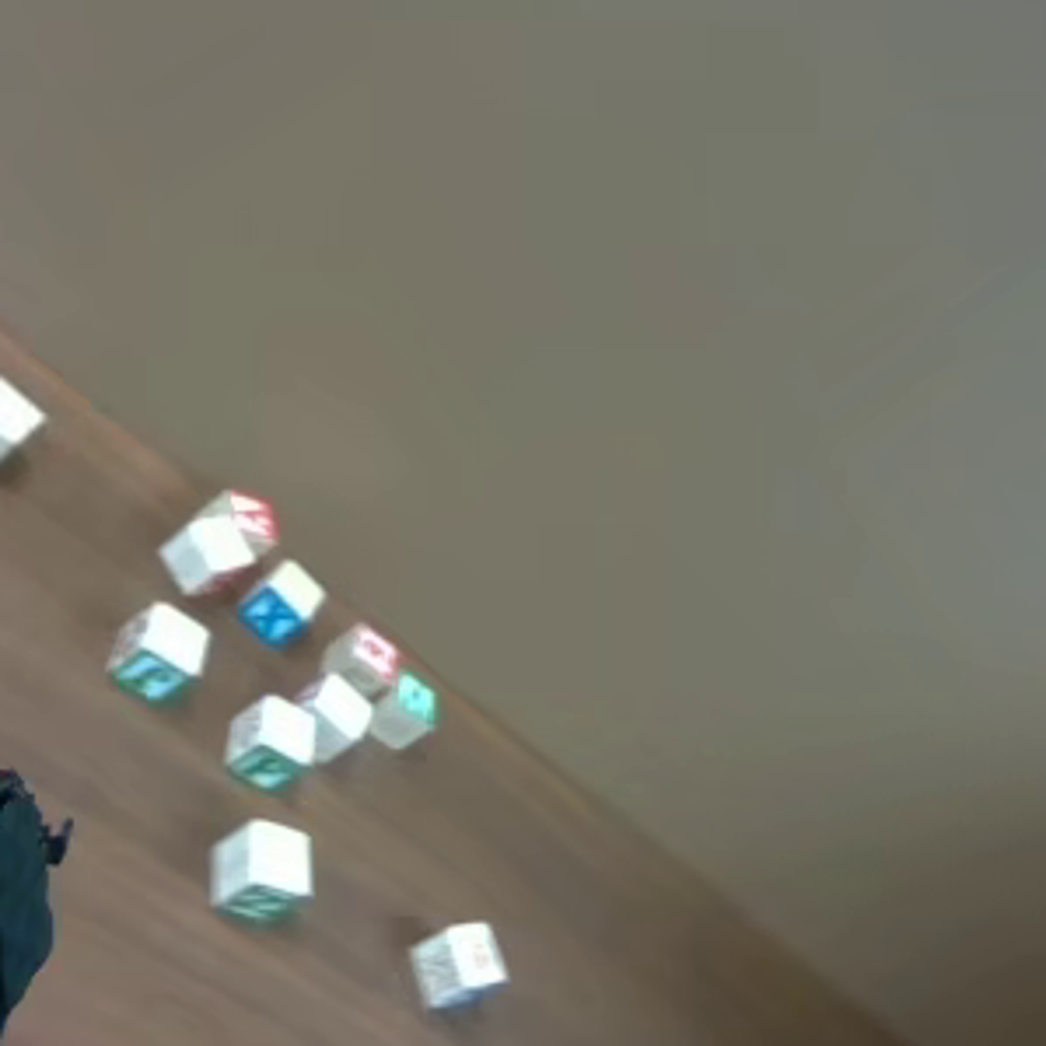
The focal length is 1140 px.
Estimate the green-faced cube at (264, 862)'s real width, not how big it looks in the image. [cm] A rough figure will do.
4 cm

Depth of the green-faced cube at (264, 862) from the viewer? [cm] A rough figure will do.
50 cm

